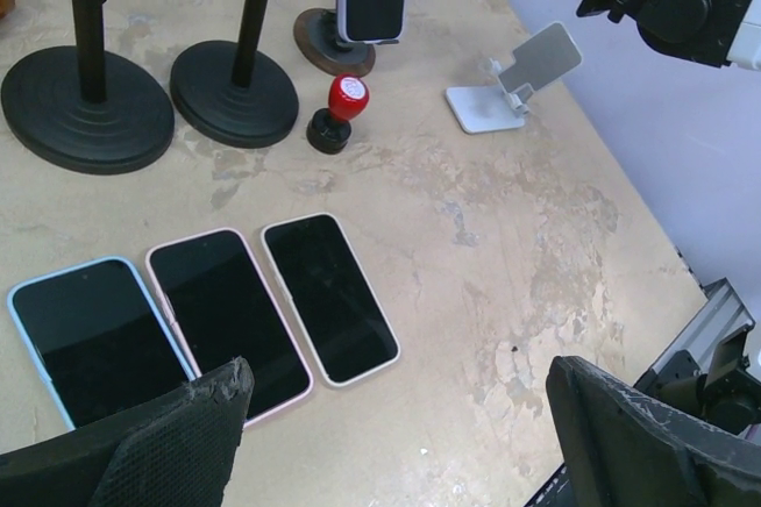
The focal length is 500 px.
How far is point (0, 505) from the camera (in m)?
0.062
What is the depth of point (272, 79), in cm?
47.4
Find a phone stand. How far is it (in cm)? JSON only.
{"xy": [87, 105], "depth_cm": 37.4}
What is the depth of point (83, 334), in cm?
32.6
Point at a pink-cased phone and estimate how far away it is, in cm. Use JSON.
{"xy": [223, 229], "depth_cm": 39.9}
